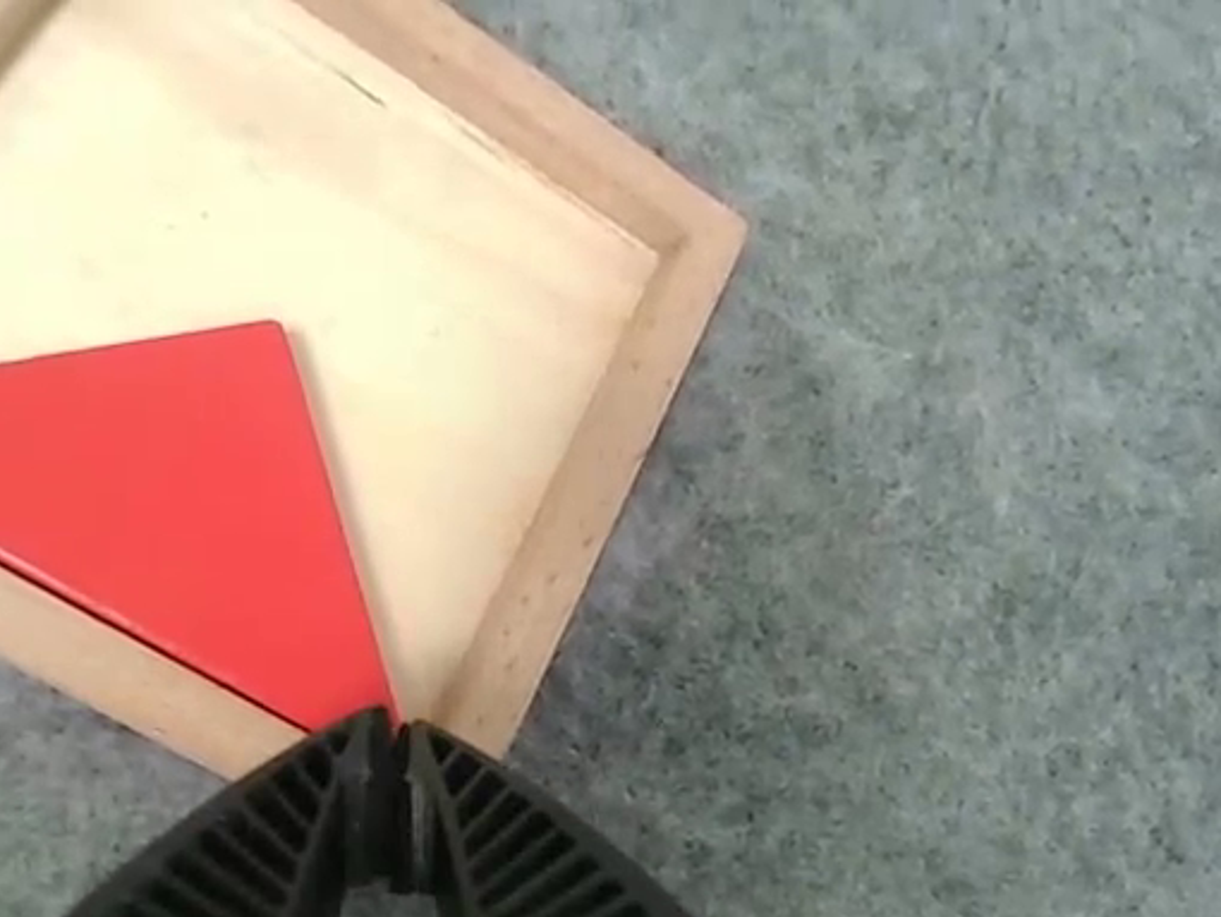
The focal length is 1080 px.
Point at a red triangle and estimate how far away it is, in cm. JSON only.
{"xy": [149, 480], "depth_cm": 14.9}
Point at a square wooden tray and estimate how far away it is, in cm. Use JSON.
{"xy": [32, 178], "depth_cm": 15.6}
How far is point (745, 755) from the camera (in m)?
0.177
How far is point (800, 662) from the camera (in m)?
0.184
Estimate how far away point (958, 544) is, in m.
0.199
